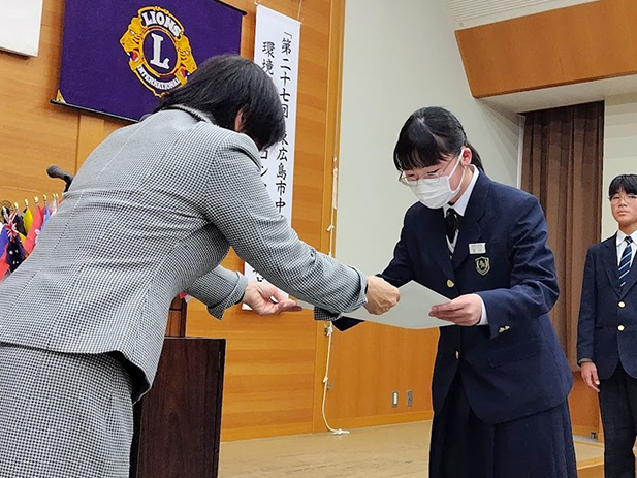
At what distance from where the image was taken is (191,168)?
1.22 m

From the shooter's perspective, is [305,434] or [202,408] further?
[305,434]

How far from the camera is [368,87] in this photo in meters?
5.53

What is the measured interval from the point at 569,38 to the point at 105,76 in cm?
367

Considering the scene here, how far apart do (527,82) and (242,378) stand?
340 cm

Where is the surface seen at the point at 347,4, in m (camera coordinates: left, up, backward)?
(-0.20, 1.65, -5.40)

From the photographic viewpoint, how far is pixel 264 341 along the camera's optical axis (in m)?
4.76

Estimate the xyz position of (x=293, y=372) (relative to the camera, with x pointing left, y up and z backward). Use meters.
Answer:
(0.16, -0.86, -4.95)

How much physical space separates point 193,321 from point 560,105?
12.9 feet

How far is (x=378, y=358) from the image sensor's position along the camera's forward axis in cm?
556

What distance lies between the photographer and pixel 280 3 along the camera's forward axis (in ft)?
16.3

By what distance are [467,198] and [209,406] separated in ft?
3.99

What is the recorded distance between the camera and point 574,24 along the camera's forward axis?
19.2 ft

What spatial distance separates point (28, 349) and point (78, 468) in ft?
0.60

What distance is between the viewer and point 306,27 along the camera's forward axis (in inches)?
201

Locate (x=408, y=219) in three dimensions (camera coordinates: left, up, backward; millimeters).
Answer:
(-224, 49, -1919)

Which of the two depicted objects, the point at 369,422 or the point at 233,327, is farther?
the point at 369,422

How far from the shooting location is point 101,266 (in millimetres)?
1138

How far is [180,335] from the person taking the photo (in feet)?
8.78

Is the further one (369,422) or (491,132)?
(491,132)

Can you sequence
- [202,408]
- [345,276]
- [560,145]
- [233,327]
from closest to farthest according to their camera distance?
[345,276]
[202,408]
[233,327]
[560,145]

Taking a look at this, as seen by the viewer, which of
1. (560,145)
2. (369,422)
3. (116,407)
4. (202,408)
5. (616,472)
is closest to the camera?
(116,407)

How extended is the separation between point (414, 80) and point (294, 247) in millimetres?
4844
